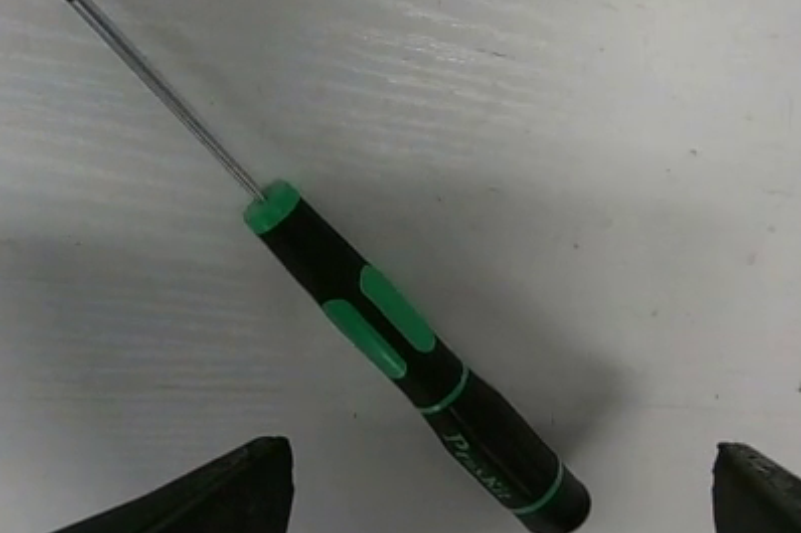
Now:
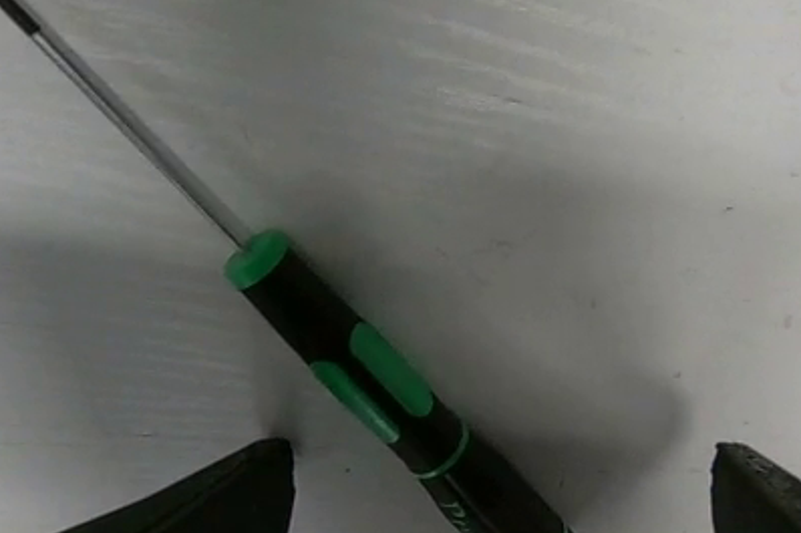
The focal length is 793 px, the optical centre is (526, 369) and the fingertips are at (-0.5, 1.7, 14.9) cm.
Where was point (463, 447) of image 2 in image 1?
[464, 383]
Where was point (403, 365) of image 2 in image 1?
[406, 306]
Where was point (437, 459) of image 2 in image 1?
[441, 394]
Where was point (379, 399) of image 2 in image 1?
[387, 335]
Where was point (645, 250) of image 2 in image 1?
[619, 193]
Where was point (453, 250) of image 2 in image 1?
[447, 197]
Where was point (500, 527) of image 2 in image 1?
[500, 458]
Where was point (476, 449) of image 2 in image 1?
[476, 384]
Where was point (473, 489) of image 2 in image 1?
[475, 421]
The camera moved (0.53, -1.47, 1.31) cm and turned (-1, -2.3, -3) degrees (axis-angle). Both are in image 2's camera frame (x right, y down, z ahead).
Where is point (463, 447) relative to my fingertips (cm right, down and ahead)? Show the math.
In image 1: (464, 383)
Lens distortion: small
Without the rotation = (464, 383) rotated by (1, 2.3, 3) degrees = (496, 367)
Disparity in y = 367 − 447 = -80 px
Pixels from centre = 367 − 369 = -2 px
Depth = (focal length × move down − pixels from centre × move ahead) / disparity = (793 × (-1.47) − (-2) × 1.31) / (-80) = (-1165.71 − (-2.62)) / (-80) = -1163.09 / (-80) = 14.5 cm
Right of the camera = (x − centre x) × depth / focal length = (463 − 526) × 14.5 / 793 = -1.2 cm
Down from the camera = (y − centre y) × depth / focal length = (447 − 369) × 14.5 / 793 = 1.4 cm
From the fingertips = (right, down, depth) − fingertips = (-1.2, 1.4, 14.5) − (-0.5, 1.7, 14.9) = (-0.7, -0.3, -0.4) cm
Between the fingers? yes
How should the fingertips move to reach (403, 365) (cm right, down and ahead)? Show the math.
In image 1: (406, 306)
Lens distortion: small
Without the rotation = (406, 306) rotated by (1, 2.3, 3) degrees = (442, 287)
Disparity in y = 287 − 365 = -78 px
Pixels from centre = 287 − 369 = -82 px
Depth = (focal length × move down − pixels from centre × move ahead) / disparity = (793 × (-1.47) − (-82) × 1.31) / (-78) = (-1165.71 − (-107.42)) / (-78) = -1058.29 / (-78) = 13.6 cm
Right of the camera = (x − centre x) × depth / focal length = (403 − 526) × 13.6 / 793 = -2.1 cm
Down from the camera = (y − centre y) × depth / focal length = (365 − 369) × 13.6 / 793 = -0.1 cm
From the fingertips = (right, down, depth) − fingertips = (-2.1, -0.1, 13.6) − (-0.5, 1.7, 14.9) = (-1.6, -1.8, -1.3) cm
Between the fingers? no
